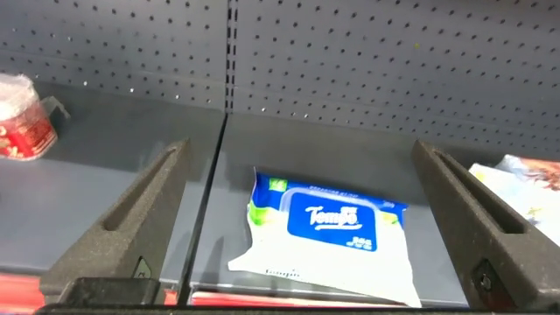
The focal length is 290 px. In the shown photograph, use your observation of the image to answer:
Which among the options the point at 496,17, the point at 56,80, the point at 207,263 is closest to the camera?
the point at 207,263

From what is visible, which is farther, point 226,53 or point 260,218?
point 226,53

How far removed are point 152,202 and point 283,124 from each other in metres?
0.415

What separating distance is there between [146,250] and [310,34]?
0.384 m

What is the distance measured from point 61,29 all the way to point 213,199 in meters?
0.329

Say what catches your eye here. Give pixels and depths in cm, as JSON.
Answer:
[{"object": "wipes pack", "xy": [328, 236], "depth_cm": 29.6}]

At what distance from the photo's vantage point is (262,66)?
1.431ft

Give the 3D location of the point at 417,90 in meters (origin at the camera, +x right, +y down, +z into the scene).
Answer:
(0.223, -0.107, 0.456)

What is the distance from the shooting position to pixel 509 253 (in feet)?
0.227

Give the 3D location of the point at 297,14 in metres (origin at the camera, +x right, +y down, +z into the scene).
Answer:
(0.026, -0.191, 0.381)

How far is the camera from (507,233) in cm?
7.8

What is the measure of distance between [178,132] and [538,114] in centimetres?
59.6

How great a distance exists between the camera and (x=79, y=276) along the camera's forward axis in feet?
0.210

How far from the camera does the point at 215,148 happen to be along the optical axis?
0.430 meters

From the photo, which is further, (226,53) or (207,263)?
(226,53)

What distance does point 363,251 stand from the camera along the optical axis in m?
0.292

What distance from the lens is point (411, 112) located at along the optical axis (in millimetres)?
487

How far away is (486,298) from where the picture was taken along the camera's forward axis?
0.250ft
